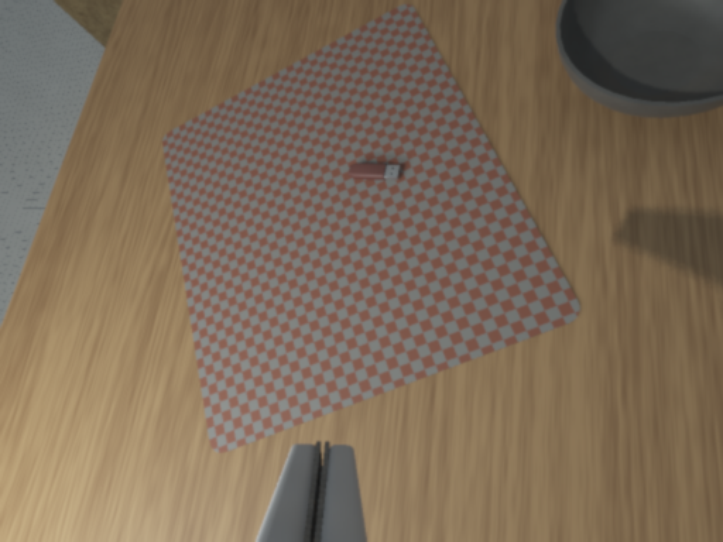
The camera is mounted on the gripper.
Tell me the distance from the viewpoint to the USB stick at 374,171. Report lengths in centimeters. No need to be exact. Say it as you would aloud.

thirty-seven centimetres

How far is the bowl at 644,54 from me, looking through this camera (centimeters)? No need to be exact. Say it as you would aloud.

thirty-three centimetres

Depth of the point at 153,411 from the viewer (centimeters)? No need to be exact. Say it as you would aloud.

thirty-seven centimetres

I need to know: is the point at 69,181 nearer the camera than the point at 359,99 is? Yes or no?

no

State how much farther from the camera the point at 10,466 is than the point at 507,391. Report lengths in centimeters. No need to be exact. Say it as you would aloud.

eleven centimetres

